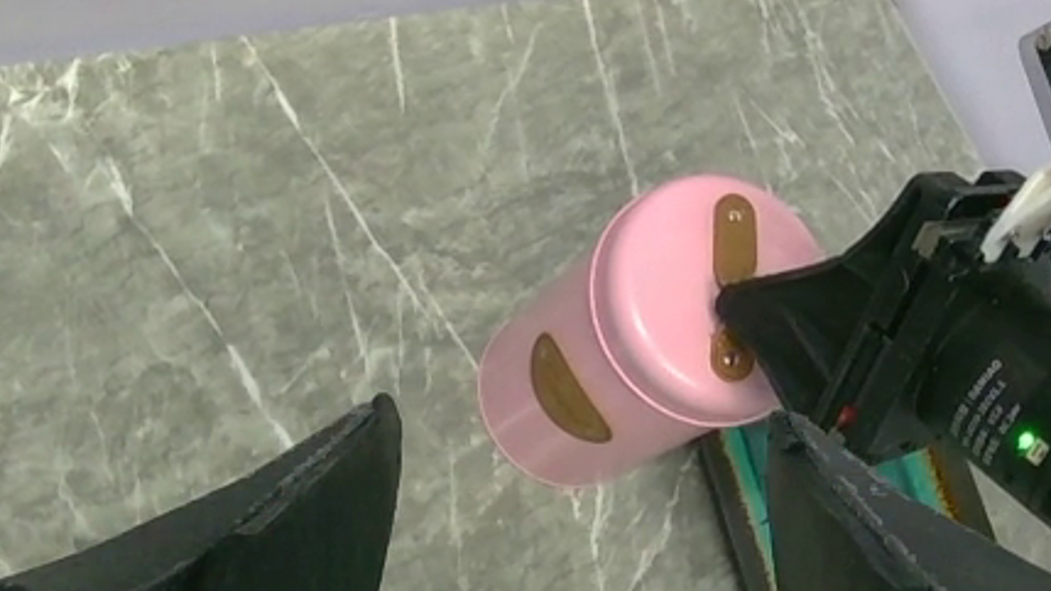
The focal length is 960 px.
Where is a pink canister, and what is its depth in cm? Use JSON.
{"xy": [613, 369], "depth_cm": 40.6}
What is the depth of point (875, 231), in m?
0.317
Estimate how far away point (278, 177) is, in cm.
50.8
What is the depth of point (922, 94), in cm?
82.7
